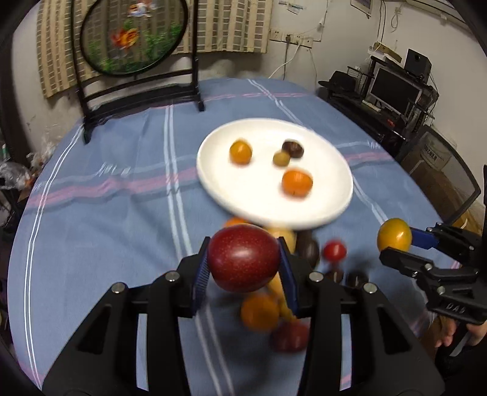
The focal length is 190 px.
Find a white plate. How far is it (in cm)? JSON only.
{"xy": [249, 191], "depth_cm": 27.4}
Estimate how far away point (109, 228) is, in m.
0.21
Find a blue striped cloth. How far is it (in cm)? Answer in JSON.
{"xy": [117, 208], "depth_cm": 22.7}
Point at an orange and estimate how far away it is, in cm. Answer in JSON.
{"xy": [296, 183], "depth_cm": 24.7}
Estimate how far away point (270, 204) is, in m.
0.26
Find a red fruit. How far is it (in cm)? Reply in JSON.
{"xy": [244, 255], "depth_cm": 9.0}
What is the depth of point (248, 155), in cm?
29.8
